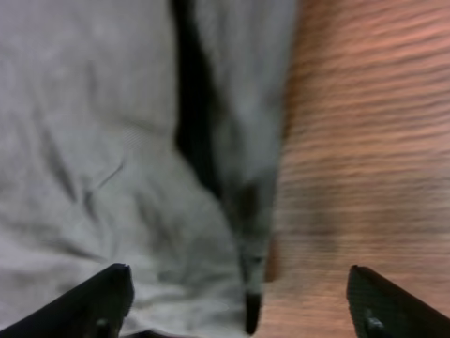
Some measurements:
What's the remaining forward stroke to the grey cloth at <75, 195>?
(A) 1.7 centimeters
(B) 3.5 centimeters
(B) 3.5 centimeters
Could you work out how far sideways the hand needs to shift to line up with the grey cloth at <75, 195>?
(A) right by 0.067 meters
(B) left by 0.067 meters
(B) left by 0.067 meters
